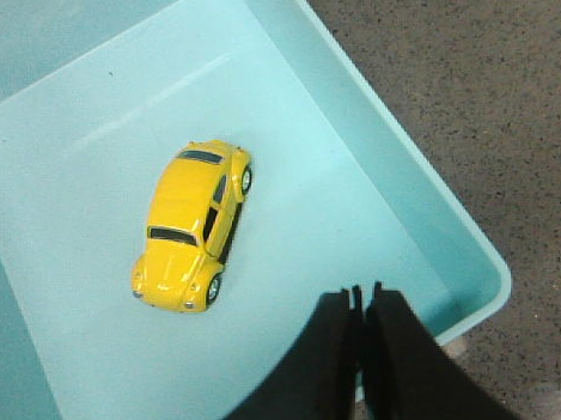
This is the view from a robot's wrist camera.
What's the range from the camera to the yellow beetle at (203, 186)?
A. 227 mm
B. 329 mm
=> B.
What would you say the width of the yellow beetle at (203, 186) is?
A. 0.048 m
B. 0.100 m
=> A.
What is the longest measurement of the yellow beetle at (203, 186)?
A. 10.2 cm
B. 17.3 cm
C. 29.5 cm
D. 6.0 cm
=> A.
